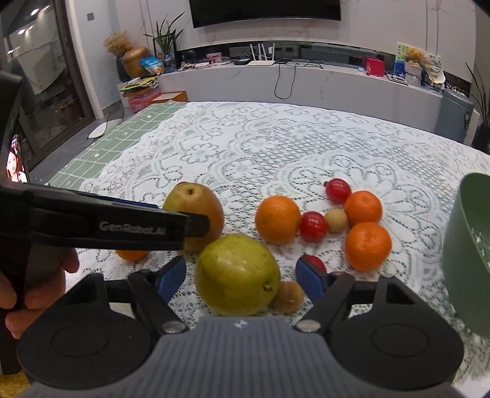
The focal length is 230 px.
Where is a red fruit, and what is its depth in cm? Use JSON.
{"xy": [314, 228], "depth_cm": 21.5}
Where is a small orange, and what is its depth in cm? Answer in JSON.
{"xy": [368, 242], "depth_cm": 17.6}
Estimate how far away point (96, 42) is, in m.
1.707
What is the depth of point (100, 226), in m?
0.084
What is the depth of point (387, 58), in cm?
123.9
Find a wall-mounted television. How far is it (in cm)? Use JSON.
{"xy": [206, 11], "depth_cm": 139.5}
